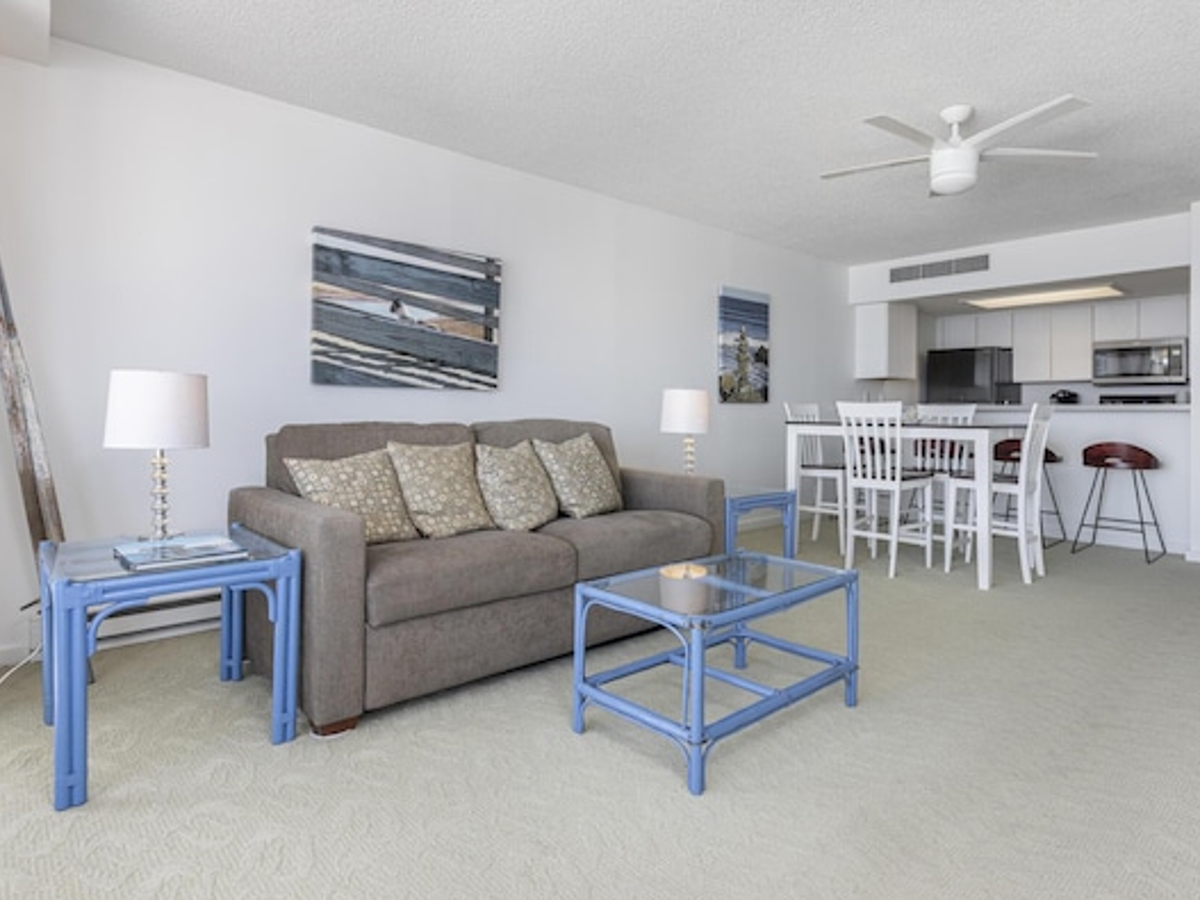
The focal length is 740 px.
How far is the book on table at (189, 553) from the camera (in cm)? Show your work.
Opposite edges: (115, 559), (240, 545)
Real size ≈ 35.4 cm
Size in pixels = √((240 − 115)² + (559 − 545)²) = 126 px
Distance from the camera = focal length × real size / size in pixels = 740 × 35.4 / 126 = 207.9 cm
